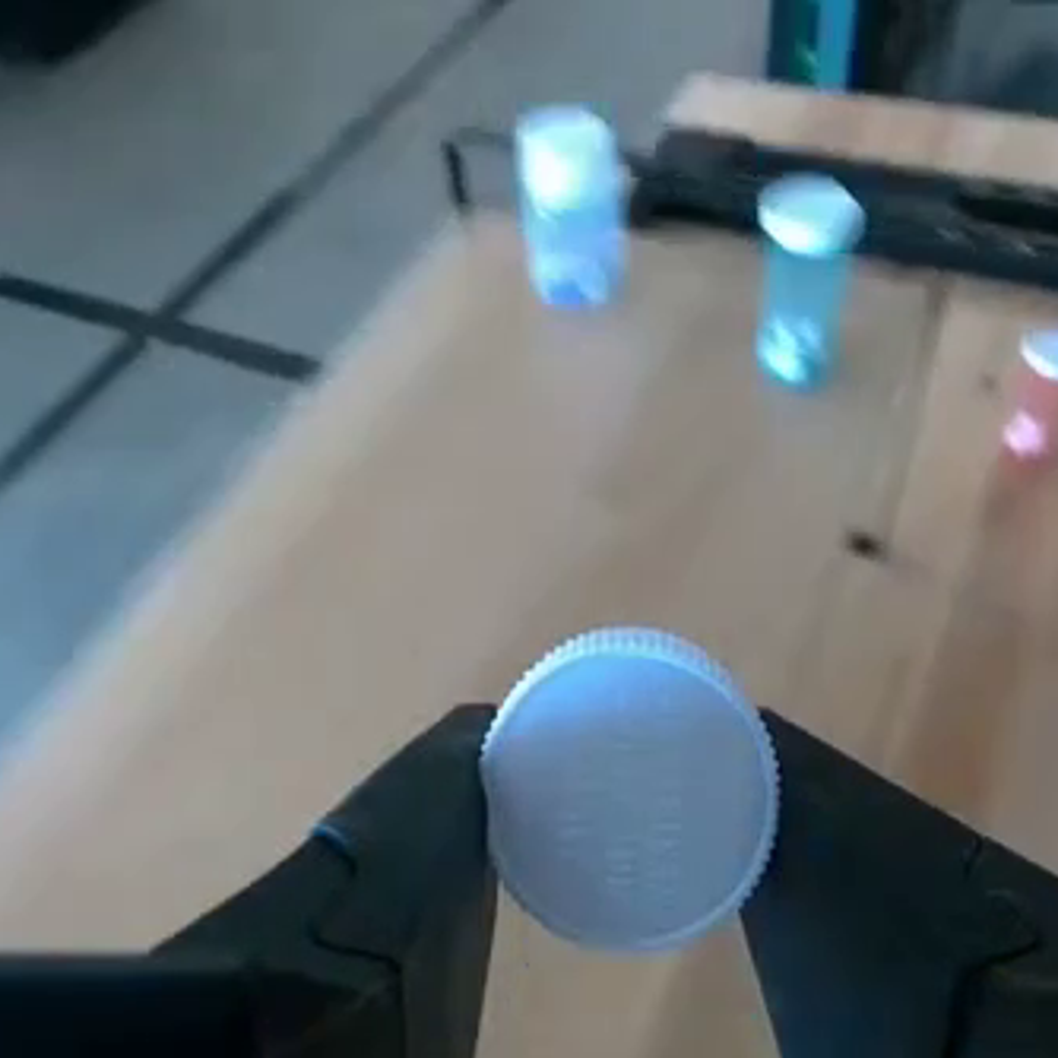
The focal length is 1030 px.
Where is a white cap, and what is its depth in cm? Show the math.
Location: (628, 787)
Edges: (628, 628), (628, 948)
Size in pixels = 948 − 628 = 320 px
Actual size ≈ 2.8 cm
Depth = focal length × actual size ÷ size in pixels = 1030 × 2.8 ÷ 320 = 9.0 cm
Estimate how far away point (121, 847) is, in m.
0.267
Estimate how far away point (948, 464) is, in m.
0.514
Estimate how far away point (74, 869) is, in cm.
26.4
